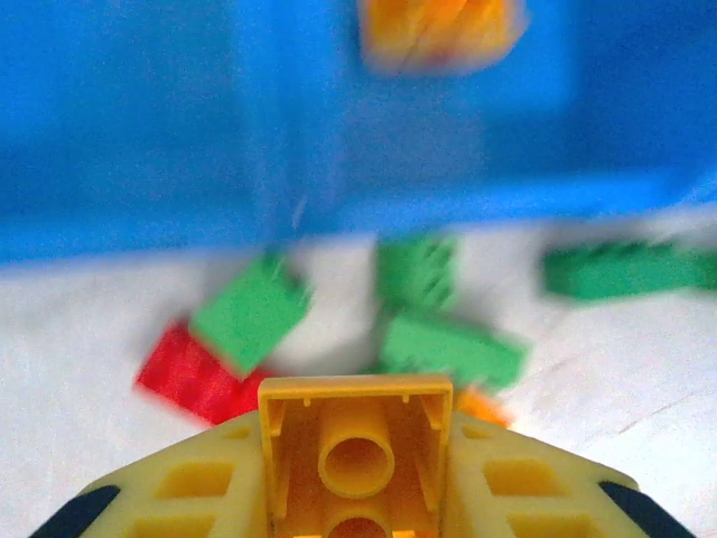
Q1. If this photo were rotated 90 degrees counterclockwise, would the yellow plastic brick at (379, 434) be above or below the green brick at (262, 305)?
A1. above

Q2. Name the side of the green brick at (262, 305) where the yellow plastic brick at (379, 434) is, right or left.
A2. right

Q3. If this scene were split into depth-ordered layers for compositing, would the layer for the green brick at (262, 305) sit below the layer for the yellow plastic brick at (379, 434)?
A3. yes

